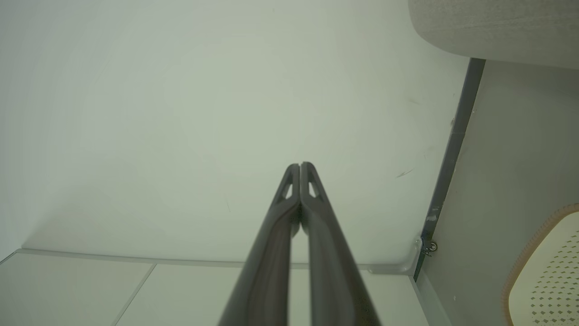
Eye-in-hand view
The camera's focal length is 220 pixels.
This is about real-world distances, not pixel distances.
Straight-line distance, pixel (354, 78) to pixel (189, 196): 79.1 cm.
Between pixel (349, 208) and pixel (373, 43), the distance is 61.5 cm.
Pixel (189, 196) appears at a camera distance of 95.4 cm.
